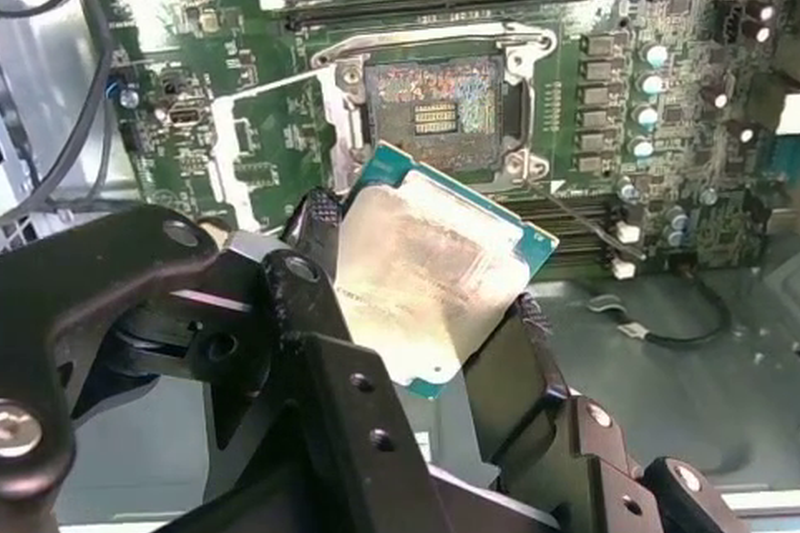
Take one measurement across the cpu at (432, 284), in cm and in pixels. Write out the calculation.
True size: about 3.9 cm
Edges: (341, 232), (498, 322)
Size in pixels = sqrt((498 - 341)^2 + (322 - 232)^2) = 181 px
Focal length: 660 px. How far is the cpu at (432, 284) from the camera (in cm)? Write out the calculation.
Distance = focal length * true size / size in pixels = 660 * 3.9 / 181 = 14.2 cm
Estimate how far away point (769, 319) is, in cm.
28.0
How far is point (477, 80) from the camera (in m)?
0.28
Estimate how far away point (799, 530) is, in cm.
22.0
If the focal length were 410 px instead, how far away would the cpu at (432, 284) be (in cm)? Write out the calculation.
Distance = focal length * true size / size in pixels = 410 * 3.9 / 181 = 8.8 cm
